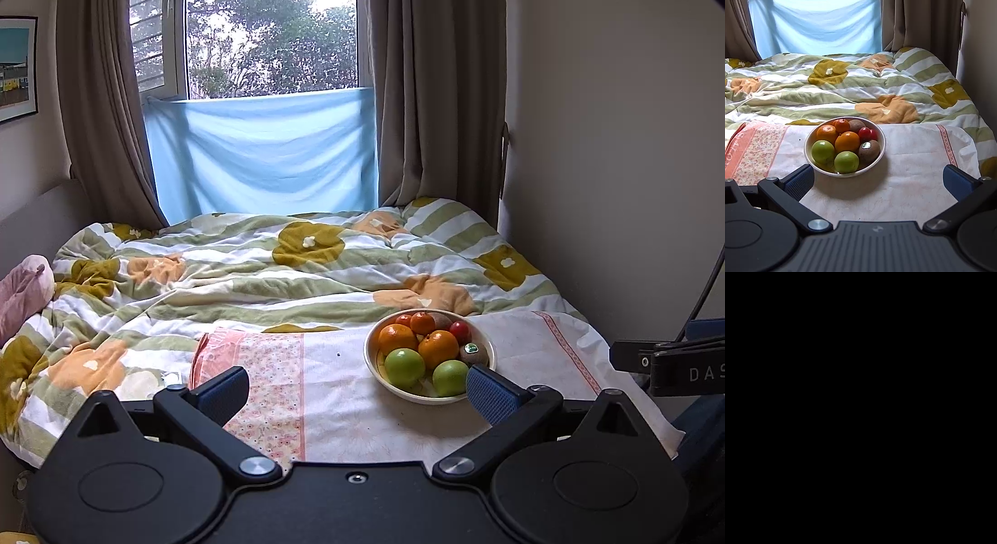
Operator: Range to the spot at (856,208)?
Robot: 40 centimeters.
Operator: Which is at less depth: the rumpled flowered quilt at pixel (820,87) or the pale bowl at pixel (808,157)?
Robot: The pale bowl.
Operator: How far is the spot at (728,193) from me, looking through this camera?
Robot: 8 centimeters.
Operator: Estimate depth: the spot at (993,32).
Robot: 85 centimeters.
